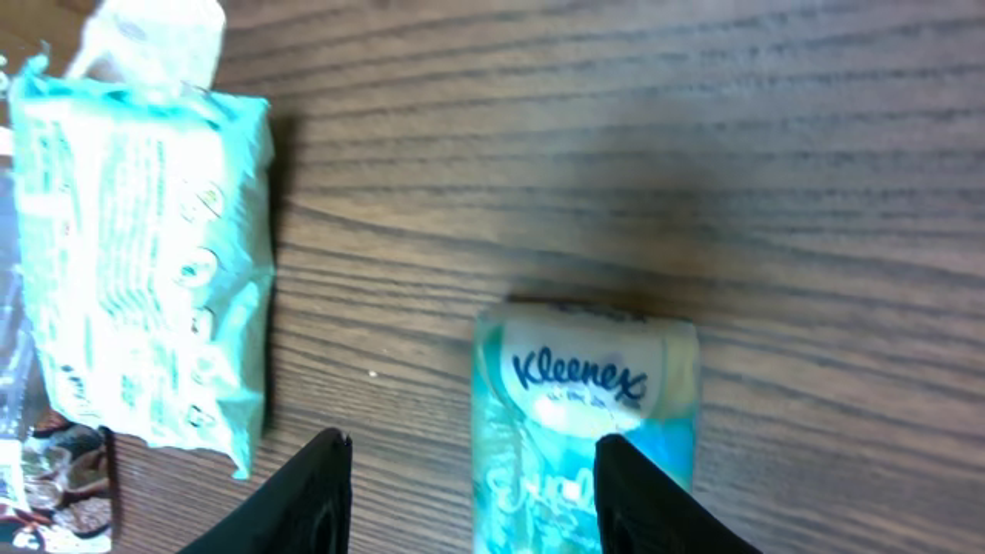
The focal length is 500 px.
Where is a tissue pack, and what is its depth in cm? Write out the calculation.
Position in the image: (585, 419)
Opposite edges: (471, 427), (696, 427)
Size in pixels = 696 - 471 = 225 px
Physical size ~ 5.3 cm
Depth = focal length * physical size / size in pixels = 500 * 5.3 / 225 = 11.8 cm
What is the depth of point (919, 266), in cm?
11.2
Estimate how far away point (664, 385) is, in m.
0.109
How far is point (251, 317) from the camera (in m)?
0.158
